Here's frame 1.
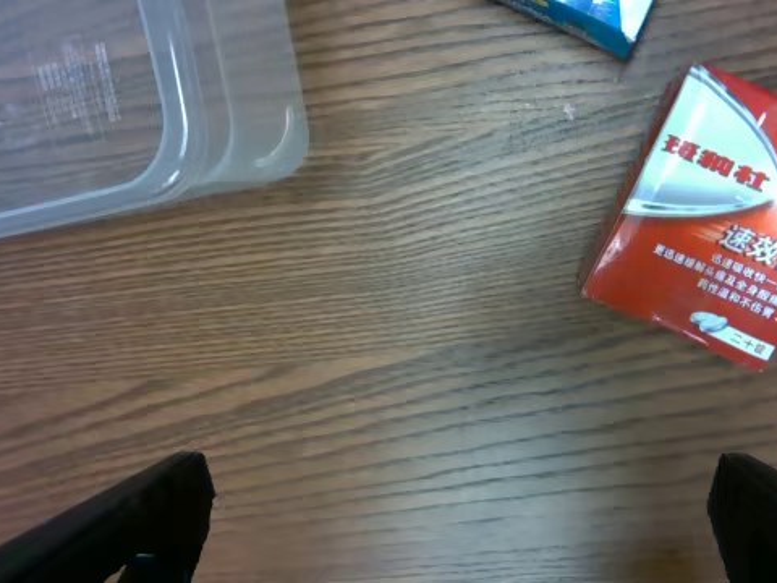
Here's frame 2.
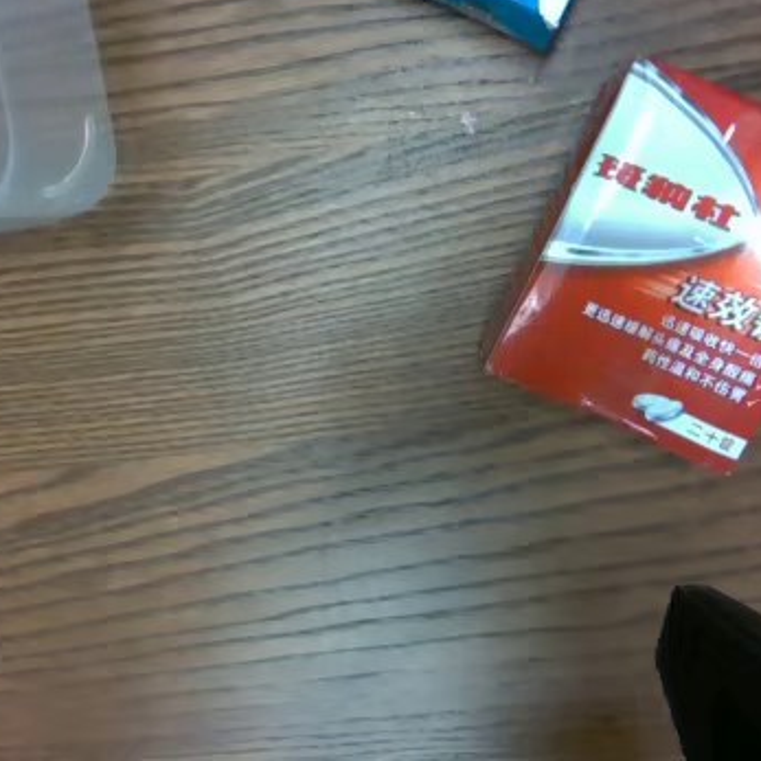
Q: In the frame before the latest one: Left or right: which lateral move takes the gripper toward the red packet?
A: Right
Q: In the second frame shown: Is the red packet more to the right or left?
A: Right
